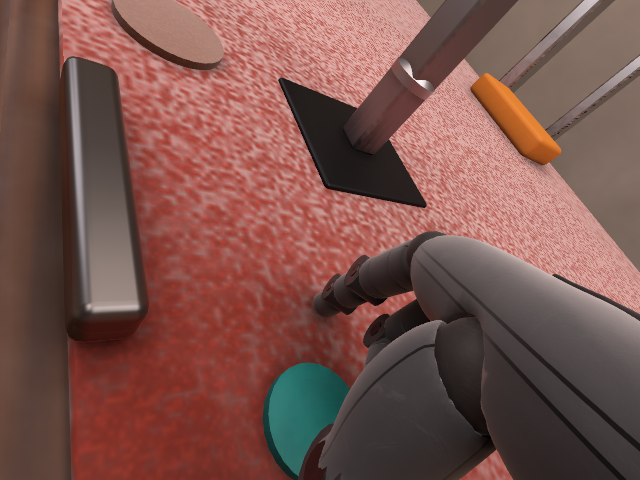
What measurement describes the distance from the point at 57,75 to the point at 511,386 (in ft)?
0.833

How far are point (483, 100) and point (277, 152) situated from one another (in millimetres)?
742

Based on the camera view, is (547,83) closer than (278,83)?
No

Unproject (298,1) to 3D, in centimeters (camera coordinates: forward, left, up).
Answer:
(52.2, 2.9, 32.2)

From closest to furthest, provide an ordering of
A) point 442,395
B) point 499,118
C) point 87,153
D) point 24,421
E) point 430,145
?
point 442,395
point 24,421
point 87,153
point 430,145
point 499,118

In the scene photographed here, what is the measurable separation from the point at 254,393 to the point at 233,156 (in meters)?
0.148

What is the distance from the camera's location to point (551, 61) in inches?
84.46

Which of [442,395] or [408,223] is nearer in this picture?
[442,395]

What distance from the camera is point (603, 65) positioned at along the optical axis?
1.958 meters

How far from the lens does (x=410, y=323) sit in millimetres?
156

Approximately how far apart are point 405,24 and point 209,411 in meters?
0.977

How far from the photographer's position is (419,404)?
0.261 ft

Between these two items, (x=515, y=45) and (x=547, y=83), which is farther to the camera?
(x=515, y=45)

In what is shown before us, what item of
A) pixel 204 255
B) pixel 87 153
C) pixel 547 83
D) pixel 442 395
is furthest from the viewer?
pixel 547 83

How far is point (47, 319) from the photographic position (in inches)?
5.54

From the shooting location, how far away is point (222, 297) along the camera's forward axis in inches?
7.17

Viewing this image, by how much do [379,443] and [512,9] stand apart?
9.507 ft

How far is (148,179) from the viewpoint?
19.7cm

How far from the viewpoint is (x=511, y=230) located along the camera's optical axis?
485 millimetres

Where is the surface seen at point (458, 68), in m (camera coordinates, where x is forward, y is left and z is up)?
(0.983, -0.352, 0.435)

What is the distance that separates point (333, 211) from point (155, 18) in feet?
0.618

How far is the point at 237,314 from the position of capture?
182 mm

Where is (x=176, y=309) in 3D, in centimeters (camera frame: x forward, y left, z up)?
(16.5, 6.1, -3.0)
